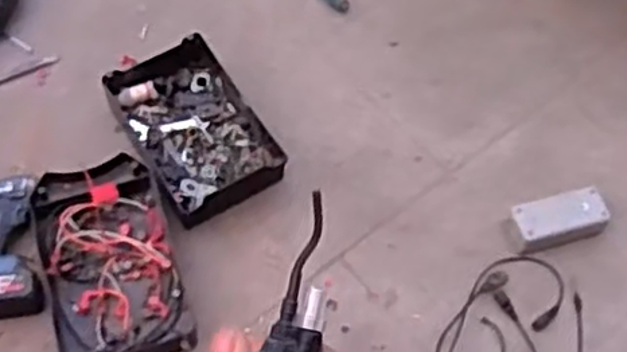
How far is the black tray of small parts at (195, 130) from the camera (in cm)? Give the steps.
Edge pixels: (152, 56), (242, 201)
Real size ≈ 31.1 cm
Size in pixels = √((242 - 152)² + (201 - 56)²) = 171 px
Focal length ≈ 870 px
Distance = focal length × real size / size in pixels = 870 × 31.1 / 171 = 158.2 cm
